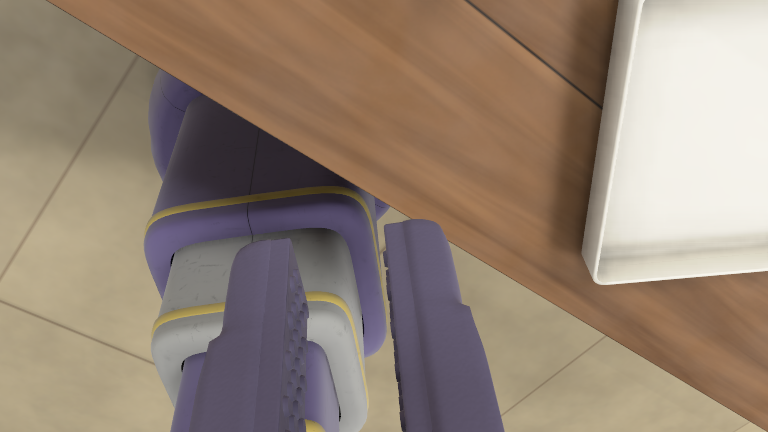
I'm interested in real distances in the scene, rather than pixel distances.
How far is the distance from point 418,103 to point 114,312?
130.6cm

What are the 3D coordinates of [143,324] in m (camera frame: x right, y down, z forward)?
(-0.529, 0.239, 1.563)

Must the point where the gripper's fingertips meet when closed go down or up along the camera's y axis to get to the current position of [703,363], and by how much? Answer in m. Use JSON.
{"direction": "down", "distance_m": 0.109}

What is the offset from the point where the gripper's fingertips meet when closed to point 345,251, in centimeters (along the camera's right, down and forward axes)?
(-3.6, 3.1, 66.1)

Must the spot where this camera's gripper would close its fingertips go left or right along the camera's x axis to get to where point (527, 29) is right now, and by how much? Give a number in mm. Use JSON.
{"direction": "right", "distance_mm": 85}

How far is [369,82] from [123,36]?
13.3 cm

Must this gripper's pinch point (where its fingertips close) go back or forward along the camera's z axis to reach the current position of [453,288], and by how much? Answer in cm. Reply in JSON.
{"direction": "back", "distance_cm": 2.0}

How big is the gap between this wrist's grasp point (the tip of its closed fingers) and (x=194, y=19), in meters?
0.281

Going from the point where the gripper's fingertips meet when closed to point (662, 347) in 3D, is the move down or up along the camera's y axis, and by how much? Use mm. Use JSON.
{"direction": "down", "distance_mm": 94}

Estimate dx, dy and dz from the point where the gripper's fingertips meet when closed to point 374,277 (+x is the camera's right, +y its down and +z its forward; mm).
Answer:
(-4, 64, 706)

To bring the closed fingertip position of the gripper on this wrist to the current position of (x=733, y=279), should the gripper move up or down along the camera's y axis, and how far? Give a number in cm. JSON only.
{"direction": "down", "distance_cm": 3.7}

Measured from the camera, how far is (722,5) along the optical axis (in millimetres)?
383

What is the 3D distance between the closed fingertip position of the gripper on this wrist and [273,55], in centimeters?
27.9

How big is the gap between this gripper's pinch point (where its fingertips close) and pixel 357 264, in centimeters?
69.1

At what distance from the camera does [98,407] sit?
1.720 meters

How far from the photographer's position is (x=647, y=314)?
1.737ft

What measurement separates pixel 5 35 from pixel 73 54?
105 millimetres

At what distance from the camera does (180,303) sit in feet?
2.336

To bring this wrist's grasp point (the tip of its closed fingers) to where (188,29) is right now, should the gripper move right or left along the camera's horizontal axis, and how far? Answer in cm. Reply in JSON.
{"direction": "left", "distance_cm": 9.6}

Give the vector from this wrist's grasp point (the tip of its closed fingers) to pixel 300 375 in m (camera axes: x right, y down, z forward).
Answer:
(-0.006, 0.017, -0.015)
